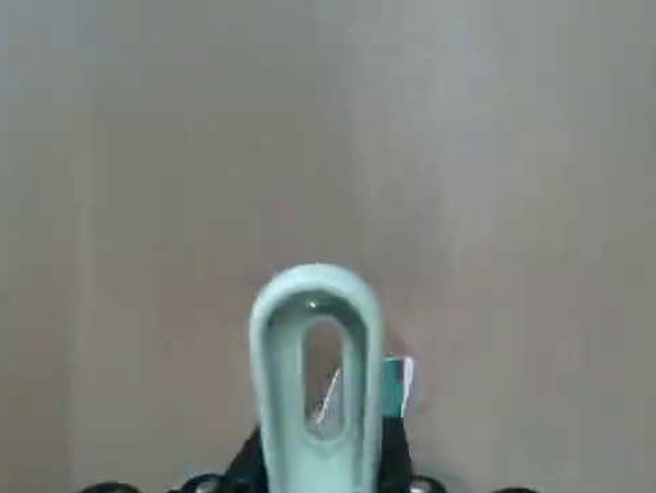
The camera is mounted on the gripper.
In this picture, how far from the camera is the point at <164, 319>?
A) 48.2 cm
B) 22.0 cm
B
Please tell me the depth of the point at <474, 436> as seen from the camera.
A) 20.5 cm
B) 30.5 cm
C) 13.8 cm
A
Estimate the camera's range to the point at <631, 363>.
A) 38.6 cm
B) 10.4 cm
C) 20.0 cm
C
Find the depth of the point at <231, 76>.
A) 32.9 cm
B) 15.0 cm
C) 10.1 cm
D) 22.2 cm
D
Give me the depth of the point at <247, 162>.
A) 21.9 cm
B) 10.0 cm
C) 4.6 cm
A
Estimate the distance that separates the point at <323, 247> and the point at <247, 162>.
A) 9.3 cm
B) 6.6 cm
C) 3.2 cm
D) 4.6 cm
D
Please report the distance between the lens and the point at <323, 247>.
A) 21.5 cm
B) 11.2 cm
A
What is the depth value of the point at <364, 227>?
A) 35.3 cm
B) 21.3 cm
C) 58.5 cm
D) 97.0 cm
B
